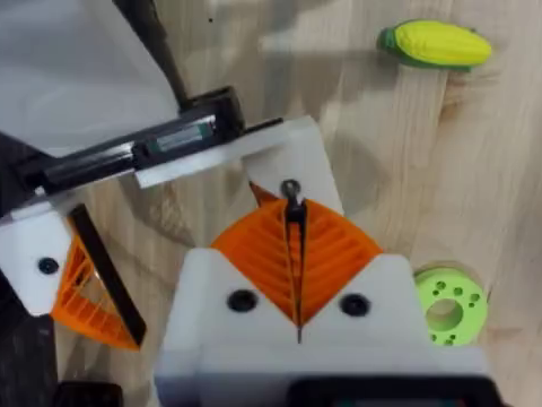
Query: Give me the depth of the screw @ (291, 193). I need it in inches. Roughly is fine.
Result: 8
Query: Estimate the extra distance from the camera to the spot at pixel (508, 226) compared with the spot at pixel (45, 241). I need it in inches. Roughly is fine.
Result: 7
Query: When you look at this photo, can you tell me which of the two, the spot at pixel (529, 348) or the spot at pixel (330, 55), is positioned farther away from the camera that took it?
Result: spot at pixel (529, 348)
Query: Checking: how far is the spot at pixel (259, 55) from my camera right now (inches)? Roughly is fine.
Result: 14
Query: depth of the spot at pixel (235, 233)
I need it in inches. Roughly is fine.
Result: 7
